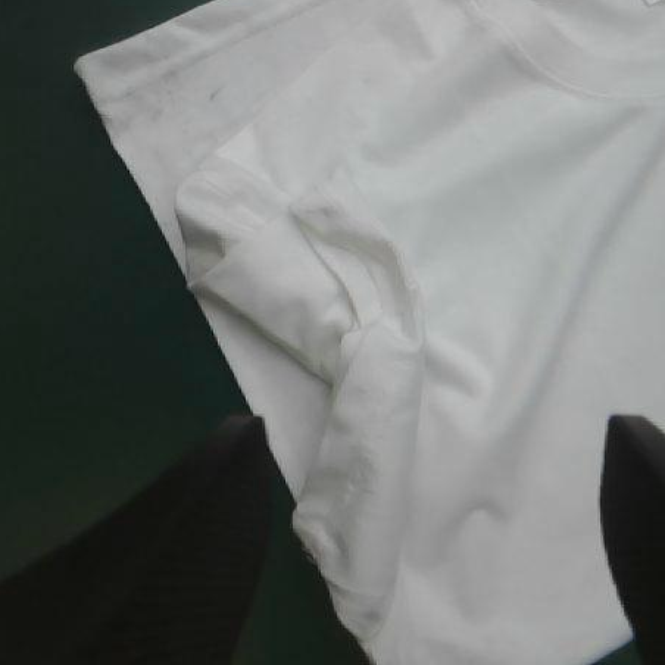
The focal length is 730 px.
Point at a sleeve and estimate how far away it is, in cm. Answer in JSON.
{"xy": [286, 244], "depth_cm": 30.7}
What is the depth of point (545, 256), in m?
0.333
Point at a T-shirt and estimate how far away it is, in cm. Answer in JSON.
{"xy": [553, 202], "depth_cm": 33.6}
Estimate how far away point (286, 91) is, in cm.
33.5
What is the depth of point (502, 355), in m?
0.325
